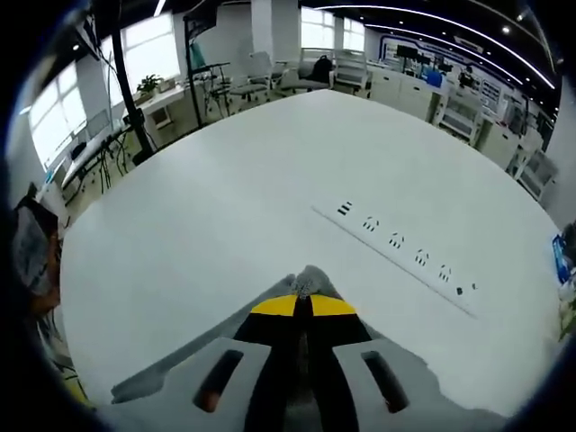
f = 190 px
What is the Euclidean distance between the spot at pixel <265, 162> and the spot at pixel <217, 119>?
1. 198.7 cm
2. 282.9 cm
2. 282.9 cm
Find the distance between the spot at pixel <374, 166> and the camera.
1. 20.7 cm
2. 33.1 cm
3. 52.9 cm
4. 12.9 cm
2. 33.1 cm
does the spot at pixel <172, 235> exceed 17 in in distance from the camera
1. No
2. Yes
1. No
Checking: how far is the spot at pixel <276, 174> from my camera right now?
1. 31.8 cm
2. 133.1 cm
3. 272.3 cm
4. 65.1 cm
1. 31.8 cm
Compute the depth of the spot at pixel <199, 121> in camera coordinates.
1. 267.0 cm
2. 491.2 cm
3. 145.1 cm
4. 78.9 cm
3. 145.1 cm
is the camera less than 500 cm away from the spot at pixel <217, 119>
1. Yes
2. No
1. Yes
